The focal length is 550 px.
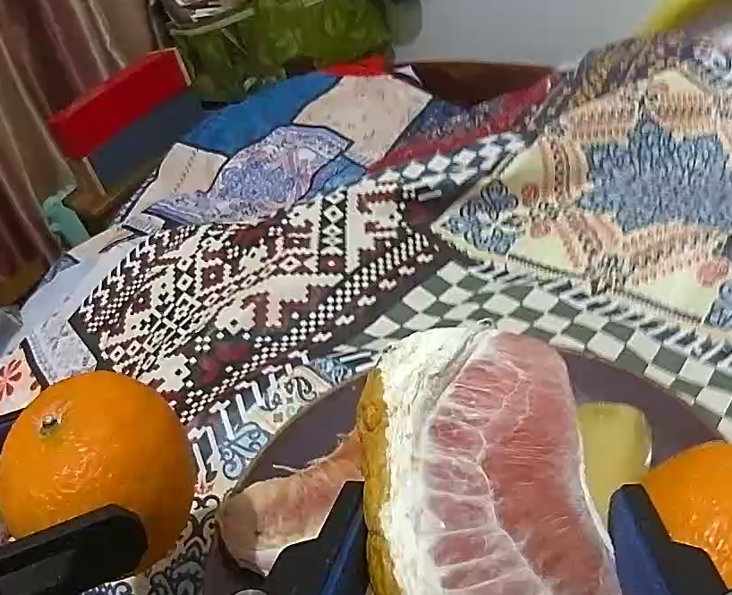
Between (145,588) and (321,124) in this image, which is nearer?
(145,588)

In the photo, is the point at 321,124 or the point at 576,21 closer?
the point at 321,124

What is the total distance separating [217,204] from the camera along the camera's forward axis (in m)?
0.795

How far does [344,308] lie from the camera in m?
0.290

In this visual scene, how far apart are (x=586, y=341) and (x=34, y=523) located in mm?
228

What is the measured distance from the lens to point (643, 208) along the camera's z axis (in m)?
0.299

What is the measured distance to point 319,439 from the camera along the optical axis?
0.210 metres

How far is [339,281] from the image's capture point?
299 mm

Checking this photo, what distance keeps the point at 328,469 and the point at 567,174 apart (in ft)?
0.819

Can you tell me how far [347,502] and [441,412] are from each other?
26 millimetres

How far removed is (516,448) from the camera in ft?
0.348

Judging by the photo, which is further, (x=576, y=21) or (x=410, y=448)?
(x=576, y=21)

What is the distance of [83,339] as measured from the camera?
1.188ft

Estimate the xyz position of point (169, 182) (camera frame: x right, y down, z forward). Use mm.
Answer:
(-348, -204, 915)

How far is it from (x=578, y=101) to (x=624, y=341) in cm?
29.4

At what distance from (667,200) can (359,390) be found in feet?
0.740

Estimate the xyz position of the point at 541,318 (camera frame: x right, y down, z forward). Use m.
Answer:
(0.085, 0.010, 0.261)

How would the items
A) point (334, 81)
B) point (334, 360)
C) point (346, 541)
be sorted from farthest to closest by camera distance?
point (334, 81) > point (334, 360) > point (346, 541)

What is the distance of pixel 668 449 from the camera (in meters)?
0.165

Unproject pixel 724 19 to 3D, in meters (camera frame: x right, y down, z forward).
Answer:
(0.740, -0.658, 0.931)

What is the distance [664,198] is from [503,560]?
29.3 cm

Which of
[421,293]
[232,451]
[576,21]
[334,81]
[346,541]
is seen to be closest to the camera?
[346,541]

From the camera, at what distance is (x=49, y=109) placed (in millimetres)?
1487
